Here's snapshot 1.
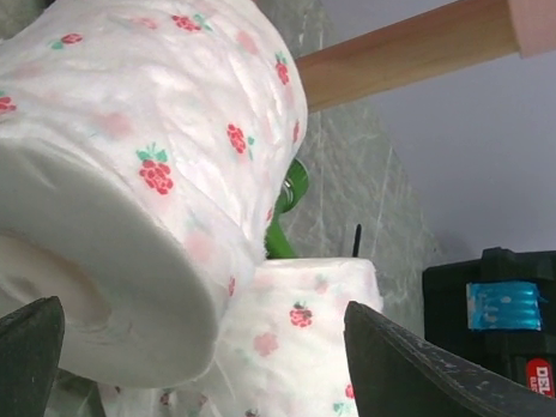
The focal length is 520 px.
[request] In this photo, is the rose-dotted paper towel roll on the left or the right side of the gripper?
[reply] left
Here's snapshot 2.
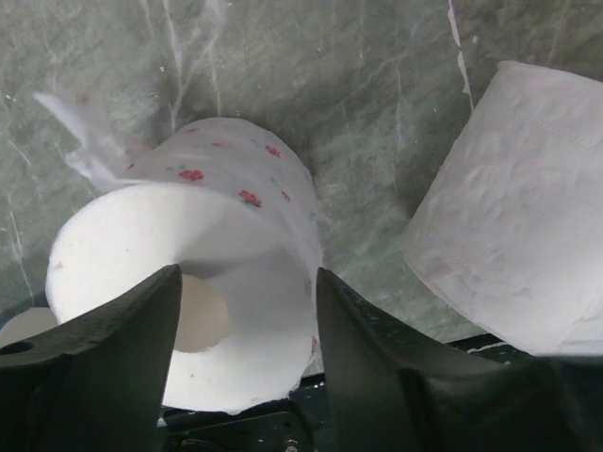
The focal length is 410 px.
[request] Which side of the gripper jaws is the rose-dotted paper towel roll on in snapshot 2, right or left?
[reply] right
